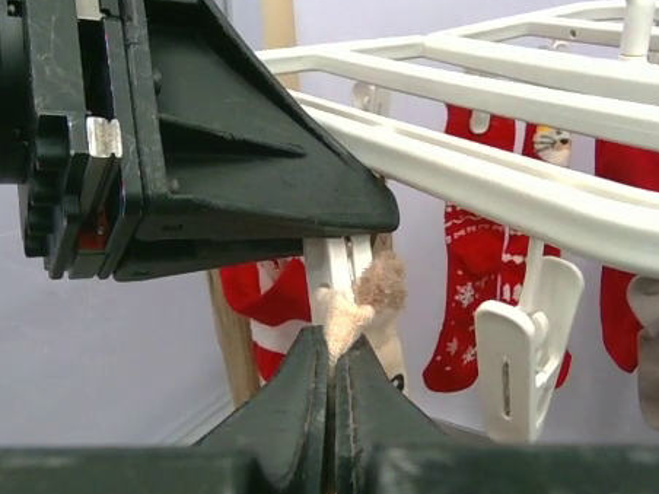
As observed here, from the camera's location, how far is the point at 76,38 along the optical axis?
138mm

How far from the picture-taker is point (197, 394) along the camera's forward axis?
0.881 metres

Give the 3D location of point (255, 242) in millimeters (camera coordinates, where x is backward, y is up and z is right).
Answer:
(-186, 1, -21)

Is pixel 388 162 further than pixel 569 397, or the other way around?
pixel 569 397

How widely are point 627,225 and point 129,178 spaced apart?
0.343ft

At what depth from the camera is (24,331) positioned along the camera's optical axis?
2.124ft

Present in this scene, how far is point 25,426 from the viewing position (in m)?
0.661

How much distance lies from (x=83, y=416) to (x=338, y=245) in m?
0.640

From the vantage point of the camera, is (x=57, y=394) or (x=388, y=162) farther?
(x=57, y=394)

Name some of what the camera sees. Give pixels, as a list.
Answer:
- fuzzy cream cuff [362, 300]
- free peg [527, 347]

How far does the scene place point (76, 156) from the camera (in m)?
0.131

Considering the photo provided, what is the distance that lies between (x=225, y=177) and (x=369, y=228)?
0.151 feet

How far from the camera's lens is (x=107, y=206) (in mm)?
149

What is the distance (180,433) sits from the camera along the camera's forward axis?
2.762 ft

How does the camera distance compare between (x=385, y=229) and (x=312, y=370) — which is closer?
(x=312, y=370)

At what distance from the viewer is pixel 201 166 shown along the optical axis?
158mm

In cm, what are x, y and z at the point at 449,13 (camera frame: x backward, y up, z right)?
(-66.7, 24.5, 12.7)

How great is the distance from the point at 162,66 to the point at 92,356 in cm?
62.6
